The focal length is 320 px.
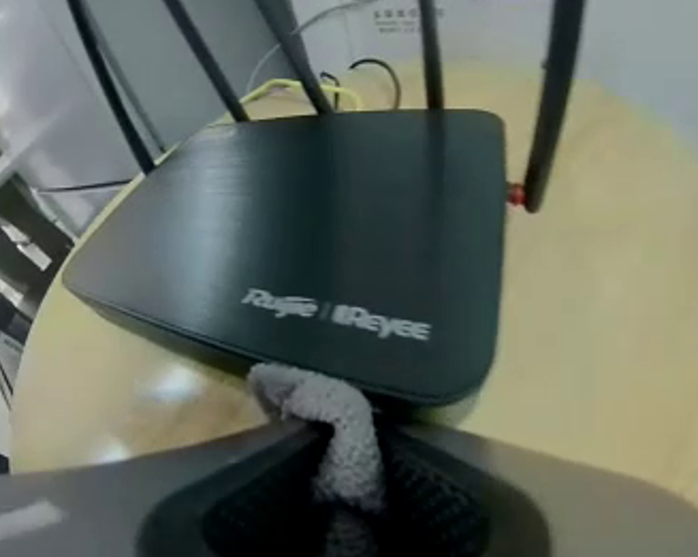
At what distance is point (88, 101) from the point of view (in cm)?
28.9

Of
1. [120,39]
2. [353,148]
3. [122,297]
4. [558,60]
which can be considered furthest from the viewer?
[120,39]

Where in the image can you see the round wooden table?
(664,363)

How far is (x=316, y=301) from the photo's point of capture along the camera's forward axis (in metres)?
0.112

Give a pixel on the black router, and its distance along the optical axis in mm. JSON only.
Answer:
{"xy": [325, 244], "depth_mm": 128}

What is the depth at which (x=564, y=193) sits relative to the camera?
0.574 feet

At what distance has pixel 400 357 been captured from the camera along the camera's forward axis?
0.094m

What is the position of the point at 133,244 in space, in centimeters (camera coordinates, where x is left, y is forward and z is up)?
(12.3, 16.2, 1.8)

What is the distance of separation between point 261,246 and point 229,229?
25 millimetres

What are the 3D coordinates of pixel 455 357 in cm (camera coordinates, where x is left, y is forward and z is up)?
(-3.1, 9.1, -2.3)

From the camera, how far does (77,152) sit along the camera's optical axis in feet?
1.237

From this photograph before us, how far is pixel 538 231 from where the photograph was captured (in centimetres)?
16.2

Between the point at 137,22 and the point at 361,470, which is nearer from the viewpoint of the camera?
the point at 361,470

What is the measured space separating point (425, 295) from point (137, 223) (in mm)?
176

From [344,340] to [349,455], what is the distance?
0.037 m

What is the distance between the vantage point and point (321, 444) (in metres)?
0.097

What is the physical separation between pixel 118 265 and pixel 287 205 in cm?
10.1

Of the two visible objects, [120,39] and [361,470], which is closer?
[361,470]

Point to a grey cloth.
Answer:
(344, 517)

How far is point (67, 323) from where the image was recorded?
20.0 cm
